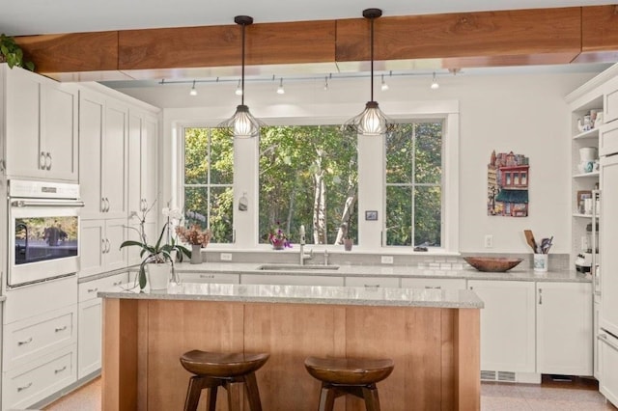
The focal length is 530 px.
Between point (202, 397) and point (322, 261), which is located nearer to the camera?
point (202, 397)

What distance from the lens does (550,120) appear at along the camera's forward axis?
16.0 ft

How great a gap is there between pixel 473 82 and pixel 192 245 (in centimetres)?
307

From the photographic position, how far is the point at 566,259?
4840 mm

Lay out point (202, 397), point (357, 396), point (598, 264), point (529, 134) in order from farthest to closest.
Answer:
point (529, 134), point (598, 264), point (202, 397), point (357, 396)

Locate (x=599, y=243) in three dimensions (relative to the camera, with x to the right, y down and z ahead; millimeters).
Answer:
(2224, 292, 4078)

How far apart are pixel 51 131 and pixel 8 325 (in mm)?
1355

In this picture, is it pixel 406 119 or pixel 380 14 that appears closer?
pixel 380 14

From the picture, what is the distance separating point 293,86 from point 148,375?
3057 millimetres

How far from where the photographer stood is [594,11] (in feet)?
10.1

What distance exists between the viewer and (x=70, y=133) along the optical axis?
400 centimetres

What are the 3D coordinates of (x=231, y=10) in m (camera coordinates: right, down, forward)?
(-0.46, -1.15, 3.14)

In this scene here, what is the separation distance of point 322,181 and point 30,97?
273 centimetres

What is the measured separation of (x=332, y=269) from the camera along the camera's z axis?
4746 mm

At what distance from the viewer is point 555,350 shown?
4383mm

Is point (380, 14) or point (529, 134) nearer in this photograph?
point (380, 14)

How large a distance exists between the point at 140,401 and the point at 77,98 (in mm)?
2311

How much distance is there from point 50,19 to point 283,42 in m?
1.45

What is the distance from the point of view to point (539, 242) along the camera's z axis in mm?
4863

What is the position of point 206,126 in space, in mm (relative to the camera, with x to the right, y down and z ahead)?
(-1066, -816, 5516)

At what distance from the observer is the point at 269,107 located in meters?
5.22

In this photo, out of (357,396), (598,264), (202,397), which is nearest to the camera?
(357,396)

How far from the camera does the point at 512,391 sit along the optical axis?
428 cm
